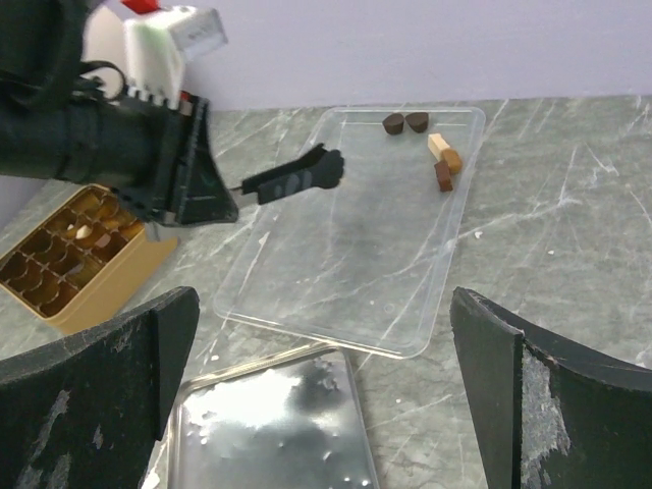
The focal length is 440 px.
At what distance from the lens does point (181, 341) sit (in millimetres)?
136

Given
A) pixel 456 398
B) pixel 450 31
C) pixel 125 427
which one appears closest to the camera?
pixel 125 427

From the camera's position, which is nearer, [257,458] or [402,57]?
[257,458]

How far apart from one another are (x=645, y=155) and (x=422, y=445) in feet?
1.355

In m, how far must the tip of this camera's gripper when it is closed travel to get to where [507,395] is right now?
0.068

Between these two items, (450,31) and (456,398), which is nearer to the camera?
(456,398)

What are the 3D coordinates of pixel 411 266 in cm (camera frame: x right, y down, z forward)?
(9.4, 2.4, 48.3)

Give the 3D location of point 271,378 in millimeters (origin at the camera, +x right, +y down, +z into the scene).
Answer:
(-54, 133, 443)

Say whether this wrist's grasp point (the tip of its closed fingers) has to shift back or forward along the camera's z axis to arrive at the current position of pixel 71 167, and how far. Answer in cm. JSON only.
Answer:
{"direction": "forward", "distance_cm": 13.0}

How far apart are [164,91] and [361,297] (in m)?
0.277

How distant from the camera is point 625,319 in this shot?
38.3 centimetres

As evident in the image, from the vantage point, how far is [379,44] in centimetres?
62.2

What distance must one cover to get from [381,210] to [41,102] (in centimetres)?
37.7

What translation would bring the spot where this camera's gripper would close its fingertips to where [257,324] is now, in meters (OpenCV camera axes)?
(-0.074, 0.070, 0.340)

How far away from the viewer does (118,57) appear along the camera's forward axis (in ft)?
2.172

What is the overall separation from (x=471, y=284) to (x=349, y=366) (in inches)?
5.84

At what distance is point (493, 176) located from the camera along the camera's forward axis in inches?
20.96

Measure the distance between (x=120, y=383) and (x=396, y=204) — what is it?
0.475m

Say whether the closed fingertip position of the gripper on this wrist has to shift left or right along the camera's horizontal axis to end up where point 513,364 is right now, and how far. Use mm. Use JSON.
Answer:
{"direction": "right", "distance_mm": 41}

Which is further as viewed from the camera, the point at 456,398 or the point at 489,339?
the point at 456,398

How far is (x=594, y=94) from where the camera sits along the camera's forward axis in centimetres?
57.6

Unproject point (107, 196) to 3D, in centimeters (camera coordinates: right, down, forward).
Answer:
(-31.2, -6.9, 63.9)

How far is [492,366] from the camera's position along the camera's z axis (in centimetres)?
10.7

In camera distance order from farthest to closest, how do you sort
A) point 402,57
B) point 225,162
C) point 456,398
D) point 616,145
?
point 225,162 → point 402,57 → point 616,145 → point 456,398

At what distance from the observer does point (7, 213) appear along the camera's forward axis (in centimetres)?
77.5

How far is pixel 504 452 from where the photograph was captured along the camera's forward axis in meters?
0.100

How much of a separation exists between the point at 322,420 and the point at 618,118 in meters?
0.506
